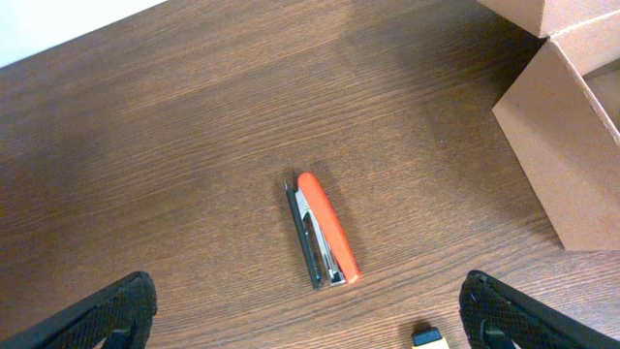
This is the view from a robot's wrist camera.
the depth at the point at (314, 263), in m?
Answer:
0.278 meters.
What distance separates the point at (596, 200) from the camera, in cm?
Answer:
20.1 centimeters.
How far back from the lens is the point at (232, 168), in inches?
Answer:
12.9 inches.
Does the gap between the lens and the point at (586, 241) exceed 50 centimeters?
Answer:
No.
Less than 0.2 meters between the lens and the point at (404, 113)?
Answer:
No.
